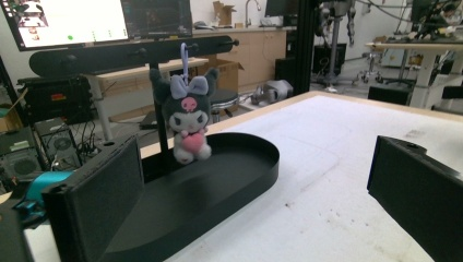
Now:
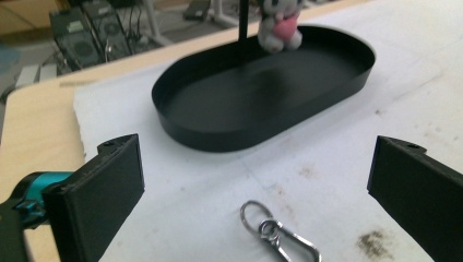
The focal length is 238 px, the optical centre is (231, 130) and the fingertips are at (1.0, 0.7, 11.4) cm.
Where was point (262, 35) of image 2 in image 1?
[175, 148]
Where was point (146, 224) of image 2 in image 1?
out of view
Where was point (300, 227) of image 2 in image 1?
out of view
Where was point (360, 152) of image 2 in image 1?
[270, 249]
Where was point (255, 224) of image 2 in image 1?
out of view
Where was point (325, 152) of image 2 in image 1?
[237, 255]
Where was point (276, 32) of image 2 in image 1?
[184, 146]
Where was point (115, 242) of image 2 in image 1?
out of view
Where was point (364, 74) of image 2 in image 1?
[272, 171]
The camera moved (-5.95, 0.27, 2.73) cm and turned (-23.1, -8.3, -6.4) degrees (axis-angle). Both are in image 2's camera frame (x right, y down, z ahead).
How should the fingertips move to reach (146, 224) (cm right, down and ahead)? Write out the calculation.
In image 1: out of view, so can't triangulate
Estimated depth ≈ 18.9 cm
Right of the camera = (x - centre x) * depth / focal length = (146 - 231) * 18.9 / 238 = -6.7 cm
Down from the camera = (y - centre y) * depth / focal length = (224 - 130) * 18.9 / 238 = 7.5 cm
Offset = (right, down, depth) - fingertips = (-6.7, 7.5, 18.9) - (1.0, 0.7, 11.4) = (-7.7, 6.8, 7.5) cm
Between the fingers? no
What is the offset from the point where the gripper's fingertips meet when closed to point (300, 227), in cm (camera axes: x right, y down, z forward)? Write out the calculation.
In image 1: out of view, so can't triangulate
Estimated depth ≈ 18.4 cm
Right of the camera = (x - centre x) * depth / focal length = (300 - 231) * 18.4 / 238 = 5.3 cm
Down from the camera = (y - centre y) * depth / focal length = (227 - 130) * 18.4 / 238 = 7.5 cm
Offset = (right, down, depth) - fingertips = (5.3, 7.5, 18.4) - (1.0, 0.7, 11.4) = (4.3, 6.8, 7.0) cm
Between the fingers? no
